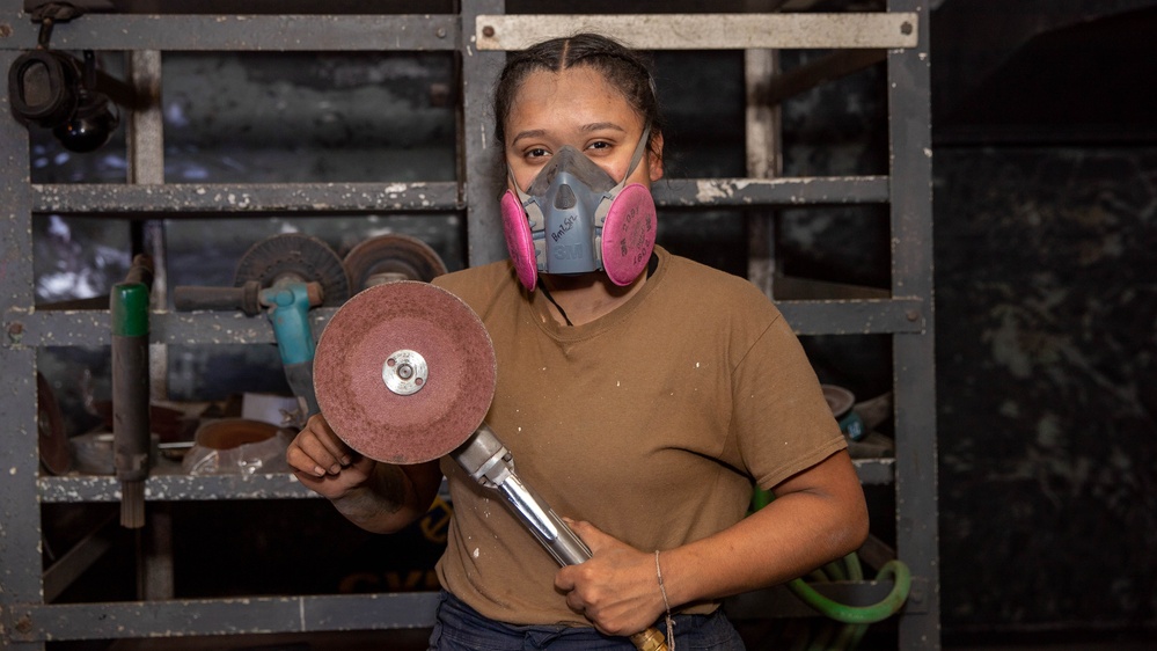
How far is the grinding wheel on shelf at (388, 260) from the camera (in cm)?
243.2
